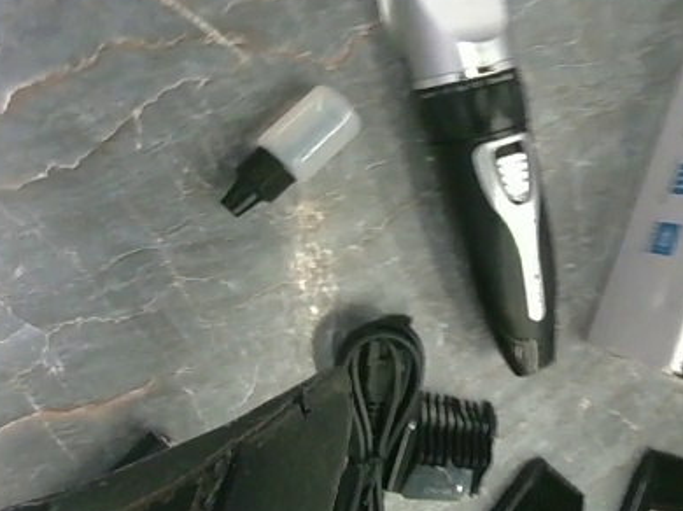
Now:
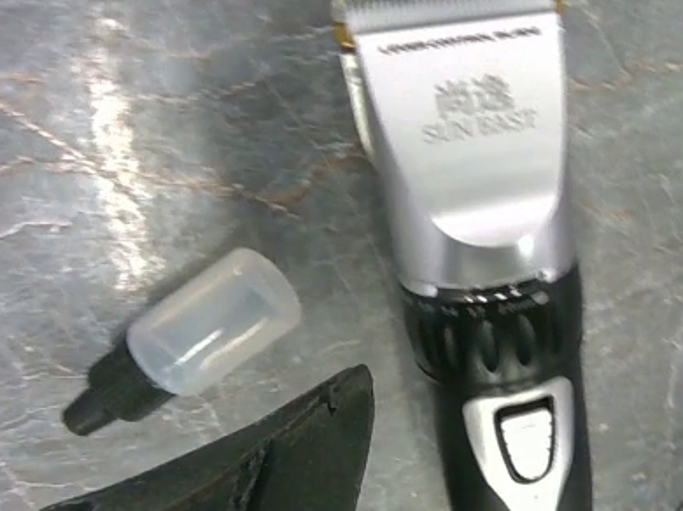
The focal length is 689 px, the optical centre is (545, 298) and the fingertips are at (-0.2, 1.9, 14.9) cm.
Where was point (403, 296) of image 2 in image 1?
[423, 99]
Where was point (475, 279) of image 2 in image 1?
[471, 65]
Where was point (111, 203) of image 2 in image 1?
[234, 65]
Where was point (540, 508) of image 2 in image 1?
[526, 227]
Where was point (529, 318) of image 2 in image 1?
[506, 87]
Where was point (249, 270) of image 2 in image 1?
[328, 97]
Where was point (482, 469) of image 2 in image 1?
[488, 197]
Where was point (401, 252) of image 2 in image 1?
[425, 61]
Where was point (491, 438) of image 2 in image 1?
[491, 171]
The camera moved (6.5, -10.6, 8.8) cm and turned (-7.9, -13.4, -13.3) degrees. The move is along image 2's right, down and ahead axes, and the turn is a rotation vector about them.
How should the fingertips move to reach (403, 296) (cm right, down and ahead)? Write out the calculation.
Match in image 1: (423, 99)
Lens distortion: small
Corrected for the turn = (423, 99) rotated by (7.9, 13.4, 13.3) degrees = (645, -12)
Disparity in y = -12 − 296 = -308 px
Pixels from centre = -12 − 298 = -310 px
Depth = (focal length × move down − pixels from centre × move ahead) ÷ disparity = (689 × (-10.6) − (-310) × 8.8) ÷ (-308) = (-7303.4 − (-2728)) ÷ (-308) = -4575.4 ÷ (-308) = 14.9 cm
Right of the camera = (x − centre x) × depth ÷ focal length = (403 − 545) × 14.9 ÷ 689 = -3.1 cm
Down from the camera = (y − centre y) × depth ÷ focal length = (296 − 298) × 14.9 ÷ 689 = 0.0 cm
Offset = (right, down, depth) − fingertips = (-3.1, 0.0, 14.9) − (-0.2, 1.9, 14.9) = (-2.9, -1.9, 0.0) cm
Between the fingers? maybe
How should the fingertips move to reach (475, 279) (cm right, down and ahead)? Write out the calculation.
Match in image 1: (471, 65)
Lens distortion: small
Corrected for the turn = (471, 65) rotated by (7.9, 13.4, 13.3) degrees = (704, -42)
Disparity in y = -42 − 279 = -321 px
Pixels from centre = -42 − 298 = -340 px
Depth = (focal length × move down − pixels from centre × move ahead) ÷ disparity = (689 × (-10.6) − (-340) × 8.8) ÷ (-321) = (-7303.4 − (-2992)) ÷ (-321) = -4311.4 ÷ (-321) = 13.4 cm
Right of the camera = (x − centre x) × depth ÷ focal length = (475 − 545) × 13.4 ÷ 689 = -1.4 cm
Down from the camera = (y − centre y) × depth ÷ focal length = (279 − 298) × 13.4 ÷ 689 = -0.4 cm
Offset = (right, down, depth) − fingertips = (-1.4, -0.4, 13.4) − (-0.2, 1.9, 14.9) = (-1.2, -2.3, -1.5) cm
Between the fingers? no
